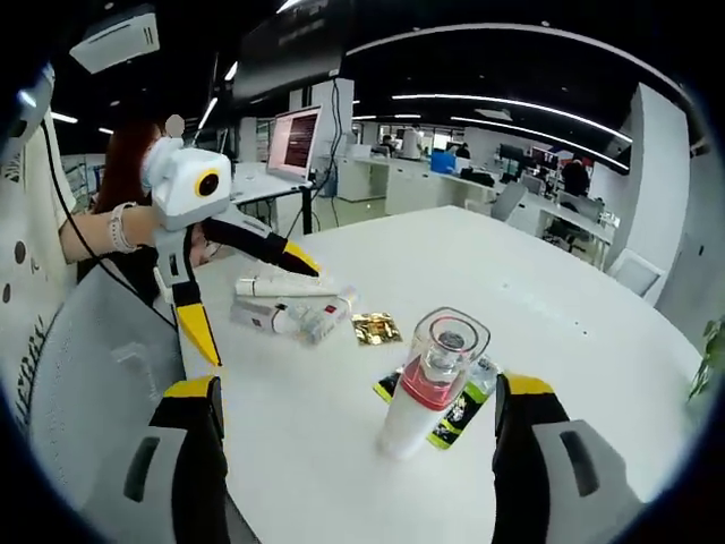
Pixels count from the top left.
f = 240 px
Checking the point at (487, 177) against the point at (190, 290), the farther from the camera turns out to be the point at (487, 177).
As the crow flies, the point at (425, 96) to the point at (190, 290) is 575 cm.
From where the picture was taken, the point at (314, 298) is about 41 cm away.
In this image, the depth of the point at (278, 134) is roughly 75 cm.
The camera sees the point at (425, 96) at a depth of 408 cm.
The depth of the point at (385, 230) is 72 cm.
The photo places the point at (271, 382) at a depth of 26 cm.
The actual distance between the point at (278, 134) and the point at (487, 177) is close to 220 cm.
